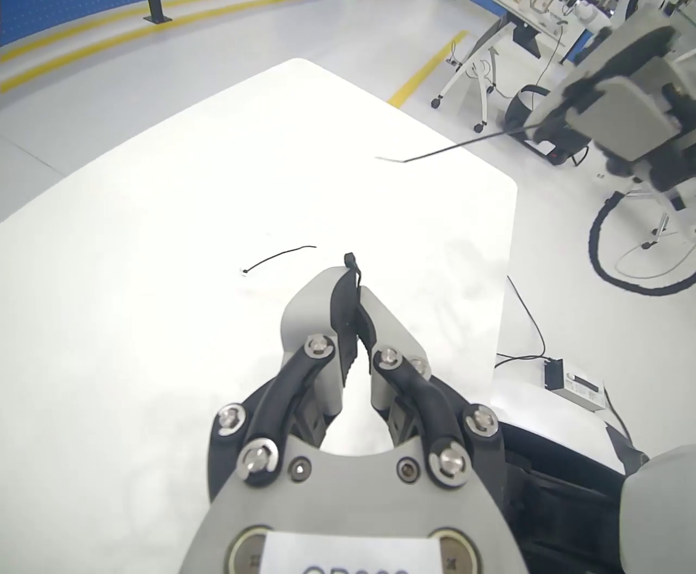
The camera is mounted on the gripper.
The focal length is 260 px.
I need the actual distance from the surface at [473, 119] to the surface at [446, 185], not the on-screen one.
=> 206.1 cm
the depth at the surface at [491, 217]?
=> Somewhere near 49.4 cm.
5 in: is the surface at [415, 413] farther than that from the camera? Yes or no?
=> no
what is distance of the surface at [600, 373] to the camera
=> The camera is 120.7 cm from the surface at [600, 373].
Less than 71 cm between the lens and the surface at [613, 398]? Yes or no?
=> no
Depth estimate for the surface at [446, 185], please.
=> Close to 50.0 cm.
